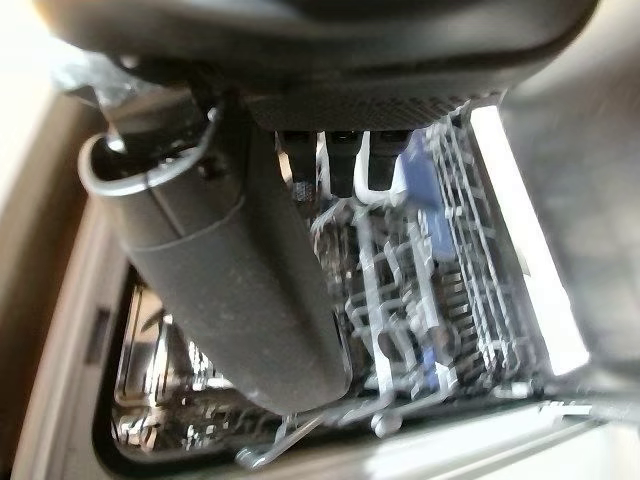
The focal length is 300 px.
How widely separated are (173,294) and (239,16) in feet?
0.176

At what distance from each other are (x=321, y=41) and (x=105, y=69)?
0.113 feet

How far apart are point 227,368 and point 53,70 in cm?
7.4

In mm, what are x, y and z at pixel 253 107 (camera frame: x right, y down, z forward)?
(-13, -29, 62)

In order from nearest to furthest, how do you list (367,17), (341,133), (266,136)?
(367,17)
(266,136)
(341,133)

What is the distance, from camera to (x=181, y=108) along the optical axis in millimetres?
51

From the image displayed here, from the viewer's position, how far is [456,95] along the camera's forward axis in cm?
6.3

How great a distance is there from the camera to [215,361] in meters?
0.083

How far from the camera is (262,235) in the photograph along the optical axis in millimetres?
65

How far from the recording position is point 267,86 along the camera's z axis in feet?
0.178

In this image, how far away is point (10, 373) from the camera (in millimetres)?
145

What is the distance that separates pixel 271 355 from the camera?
82 millimetres

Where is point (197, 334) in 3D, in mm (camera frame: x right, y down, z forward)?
(-31, 21, 76)

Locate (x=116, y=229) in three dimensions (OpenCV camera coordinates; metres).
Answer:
(-0.041, -0.004, 0.061)

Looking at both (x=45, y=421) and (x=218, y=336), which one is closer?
(x=218, y=336)

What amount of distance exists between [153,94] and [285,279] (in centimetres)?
4.4

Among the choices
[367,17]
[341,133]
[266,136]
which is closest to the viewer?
[367,17]

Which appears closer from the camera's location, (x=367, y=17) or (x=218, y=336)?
(x=367, y=17)

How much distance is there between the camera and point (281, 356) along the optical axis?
84 mm

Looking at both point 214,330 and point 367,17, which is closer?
point 367,17

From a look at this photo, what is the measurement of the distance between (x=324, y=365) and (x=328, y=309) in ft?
0.062

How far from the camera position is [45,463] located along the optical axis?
0.434ft
